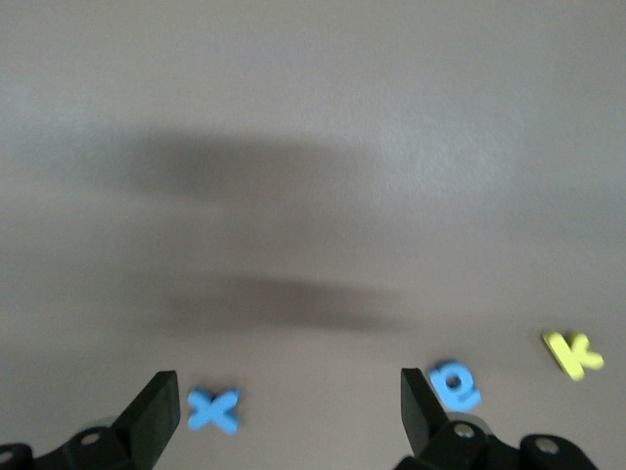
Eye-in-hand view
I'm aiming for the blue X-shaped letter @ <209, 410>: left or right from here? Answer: left
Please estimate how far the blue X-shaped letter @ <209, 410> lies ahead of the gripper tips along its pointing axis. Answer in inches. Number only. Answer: 2.7
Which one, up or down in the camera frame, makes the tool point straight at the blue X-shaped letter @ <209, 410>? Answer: down
